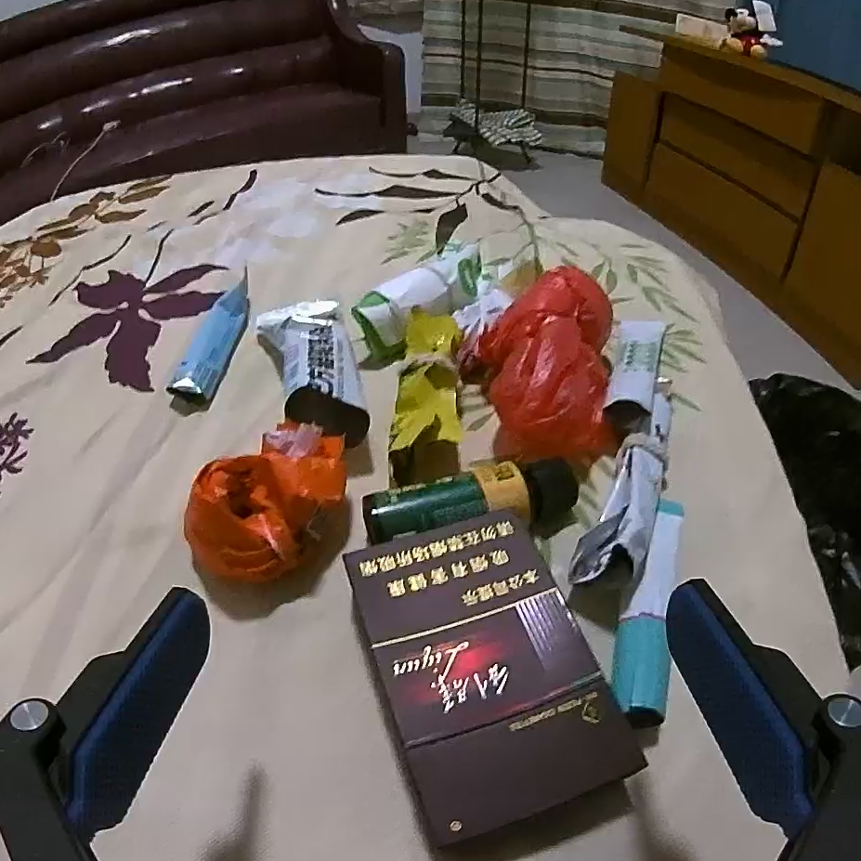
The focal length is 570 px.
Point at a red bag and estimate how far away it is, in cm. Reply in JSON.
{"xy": [549, 387], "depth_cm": 19.5}
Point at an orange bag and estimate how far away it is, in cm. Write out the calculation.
Pixel: (250, 509)
Opposite edges: (246, 456), (301, 559)
Span in the image = √((301 − 246)² + (559 − 456)²) = 117 px
Physical span ≈ 3.7 cm
Distance from the camera = focal length × physical span ÷ span in the image = 570 × 3.7 ÷ 117 = 18.0 cm
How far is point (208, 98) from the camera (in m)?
1.845
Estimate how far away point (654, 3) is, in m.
1.714
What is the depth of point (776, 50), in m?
1.317
